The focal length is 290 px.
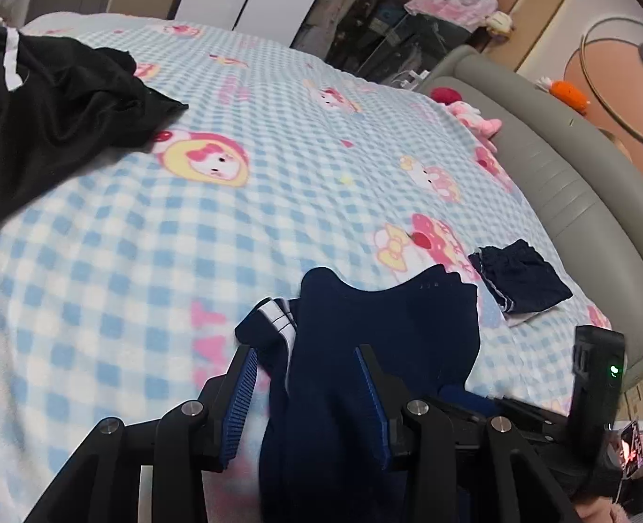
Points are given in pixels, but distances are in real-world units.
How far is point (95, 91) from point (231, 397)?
1.079 feet

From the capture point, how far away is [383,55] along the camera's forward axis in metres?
1.69

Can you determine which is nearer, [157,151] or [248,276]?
[248,276]

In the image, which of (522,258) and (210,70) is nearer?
(522,258)

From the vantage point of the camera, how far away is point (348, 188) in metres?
0.37

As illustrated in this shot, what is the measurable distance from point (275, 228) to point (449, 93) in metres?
1.12

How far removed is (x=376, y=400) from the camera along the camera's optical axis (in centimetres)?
8.2

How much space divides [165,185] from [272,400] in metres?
0.19

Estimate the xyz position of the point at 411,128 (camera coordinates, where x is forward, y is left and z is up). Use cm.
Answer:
(74.7, -26.4, 38.4)

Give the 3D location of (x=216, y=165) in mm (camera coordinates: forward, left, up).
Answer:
(269, 104, 99)

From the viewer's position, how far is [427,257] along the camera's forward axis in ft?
1.19

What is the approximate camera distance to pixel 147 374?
124 millimetres

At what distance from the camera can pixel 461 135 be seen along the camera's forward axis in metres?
0.78

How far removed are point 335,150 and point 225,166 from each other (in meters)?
0.22

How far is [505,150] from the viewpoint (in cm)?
83.3

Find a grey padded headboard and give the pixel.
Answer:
[567, 178]

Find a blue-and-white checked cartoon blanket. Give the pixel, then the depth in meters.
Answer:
(215, 249), 0.194 meters

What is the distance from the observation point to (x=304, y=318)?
0.18 metres

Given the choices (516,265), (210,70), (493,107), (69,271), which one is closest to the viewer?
(69,271)
